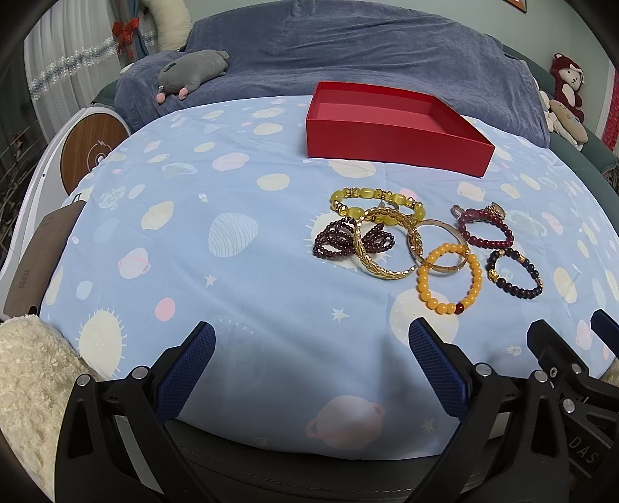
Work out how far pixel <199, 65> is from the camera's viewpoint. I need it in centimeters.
80.2
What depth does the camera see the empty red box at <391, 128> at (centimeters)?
22.3
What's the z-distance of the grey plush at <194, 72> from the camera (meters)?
0.788
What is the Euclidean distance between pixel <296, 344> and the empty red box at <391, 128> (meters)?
0.230
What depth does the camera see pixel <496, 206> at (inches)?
8.0
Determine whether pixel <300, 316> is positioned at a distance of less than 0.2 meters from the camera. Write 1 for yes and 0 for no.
1
